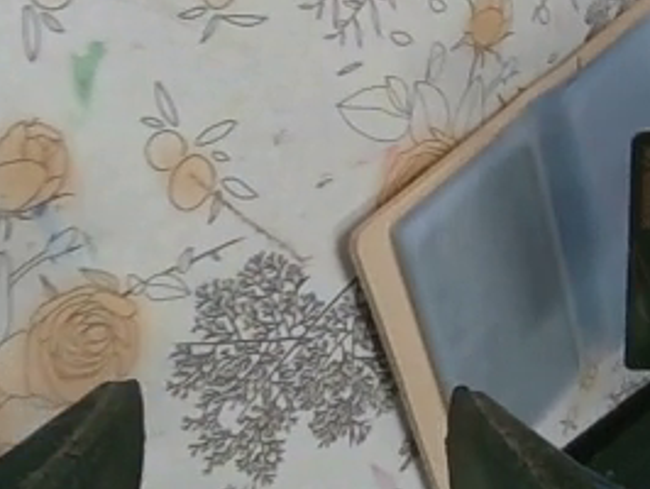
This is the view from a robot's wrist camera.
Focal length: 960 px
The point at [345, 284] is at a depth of 25.1 cm.
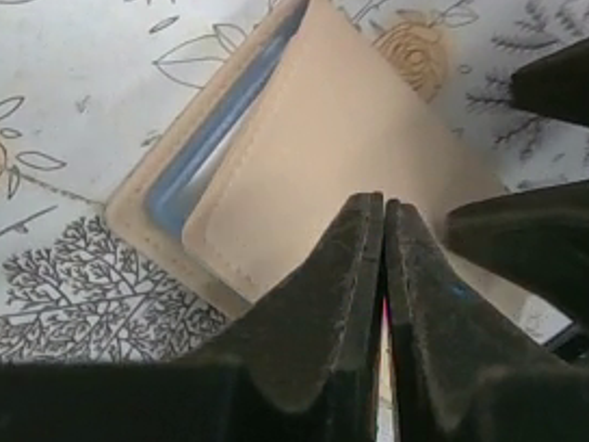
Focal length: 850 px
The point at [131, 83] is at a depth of 20.8 cm.
